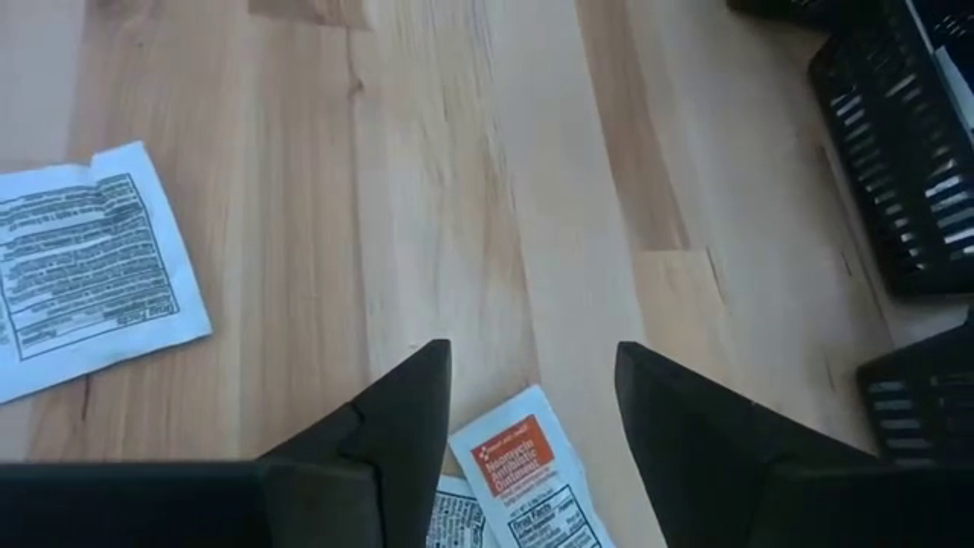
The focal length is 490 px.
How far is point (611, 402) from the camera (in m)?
0.163
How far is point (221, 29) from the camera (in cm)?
15.8
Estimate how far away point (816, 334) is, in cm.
20.4
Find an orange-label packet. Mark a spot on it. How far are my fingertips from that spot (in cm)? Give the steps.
Where the fingertips would meet: pixel (534, 359), depth: about 10.9 cm
Orange-label packet: pixel (512, 448), depth: about 14.5 cm
Ahead = object depth - fingertip depth = 14.5 - 10.9 = 3.6 cm
Right of the fingertips: about -0.3 cm
Down from the fingertips: about 3.3 cm
Total distance = sqrt(ahead^2 + right^2 + down^2) = sqrt(3.6^2 + (-0.3)^2 + 3.3^2) = 4.9 cm
